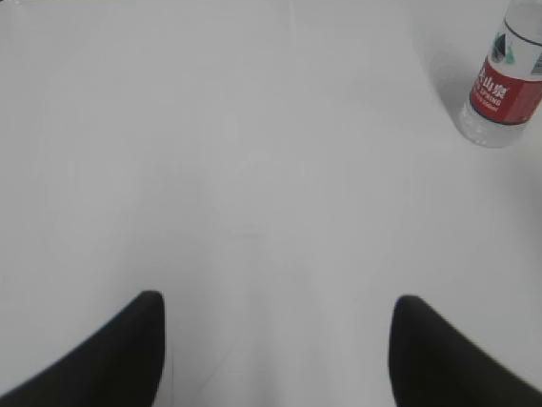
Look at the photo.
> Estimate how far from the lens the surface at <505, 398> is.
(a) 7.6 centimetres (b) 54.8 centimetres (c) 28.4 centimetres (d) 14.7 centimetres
a
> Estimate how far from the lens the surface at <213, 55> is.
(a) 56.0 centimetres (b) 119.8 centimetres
a
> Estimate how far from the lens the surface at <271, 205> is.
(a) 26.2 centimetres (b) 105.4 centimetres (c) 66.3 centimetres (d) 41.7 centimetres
d
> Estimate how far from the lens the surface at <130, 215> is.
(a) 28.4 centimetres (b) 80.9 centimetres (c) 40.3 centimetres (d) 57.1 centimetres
c
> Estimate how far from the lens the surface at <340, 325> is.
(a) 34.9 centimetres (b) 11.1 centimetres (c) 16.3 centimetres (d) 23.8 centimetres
a
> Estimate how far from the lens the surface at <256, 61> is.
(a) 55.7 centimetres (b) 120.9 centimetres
a
